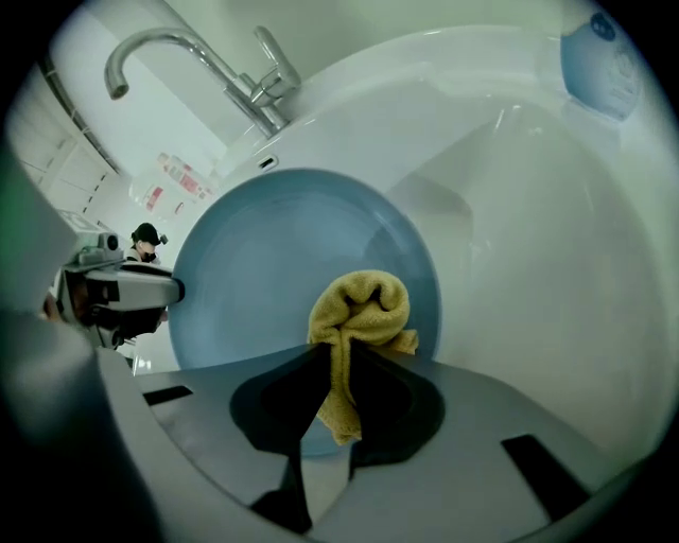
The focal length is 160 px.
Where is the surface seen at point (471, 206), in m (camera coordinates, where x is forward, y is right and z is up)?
(0.115, 0.118, 0.058)

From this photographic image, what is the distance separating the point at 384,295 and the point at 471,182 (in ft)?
0.402

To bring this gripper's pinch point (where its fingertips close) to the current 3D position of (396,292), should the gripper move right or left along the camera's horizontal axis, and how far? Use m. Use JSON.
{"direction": "right", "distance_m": 0.041}

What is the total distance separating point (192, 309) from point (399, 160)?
0.255 meters

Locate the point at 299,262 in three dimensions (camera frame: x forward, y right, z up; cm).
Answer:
(13.6, -3.5, 0.7)

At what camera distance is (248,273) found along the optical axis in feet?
0.446

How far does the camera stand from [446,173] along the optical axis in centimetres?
11.3

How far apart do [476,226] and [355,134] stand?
0.453ft

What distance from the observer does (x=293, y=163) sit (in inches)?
7.23

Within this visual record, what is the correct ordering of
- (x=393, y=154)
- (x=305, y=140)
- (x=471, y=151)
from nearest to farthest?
(x=471, y=151) < (x=393, y=154) < (x=305, y=140)

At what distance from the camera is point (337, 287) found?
0.318 ft

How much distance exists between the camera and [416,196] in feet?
0.482

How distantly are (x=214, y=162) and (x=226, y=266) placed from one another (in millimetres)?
543

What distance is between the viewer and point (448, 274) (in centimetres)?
12.9

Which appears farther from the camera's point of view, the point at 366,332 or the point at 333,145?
the point at 333,145

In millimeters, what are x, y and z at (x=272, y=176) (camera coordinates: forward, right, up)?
(128, -63, 87)

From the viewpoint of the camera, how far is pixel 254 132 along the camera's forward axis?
0.800 ft

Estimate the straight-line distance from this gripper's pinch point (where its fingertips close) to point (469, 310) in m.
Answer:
0.115

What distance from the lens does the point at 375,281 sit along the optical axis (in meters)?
0.097

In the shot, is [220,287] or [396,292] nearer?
[396,292]

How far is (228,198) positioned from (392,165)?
16.5cm

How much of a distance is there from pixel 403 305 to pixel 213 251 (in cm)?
17.8

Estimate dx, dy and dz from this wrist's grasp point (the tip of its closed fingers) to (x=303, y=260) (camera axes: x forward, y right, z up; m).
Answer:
(0.029, -0.024, 0.062)

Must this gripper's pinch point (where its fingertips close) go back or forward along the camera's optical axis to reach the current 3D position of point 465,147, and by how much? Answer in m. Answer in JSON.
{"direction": "back", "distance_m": 0.019}

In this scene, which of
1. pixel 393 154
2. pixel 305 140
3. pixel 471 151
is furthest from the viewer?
pixel 305 140

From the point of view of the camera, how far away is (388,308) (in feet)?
0.314

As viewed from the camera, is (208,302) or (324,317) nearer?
(324,317)
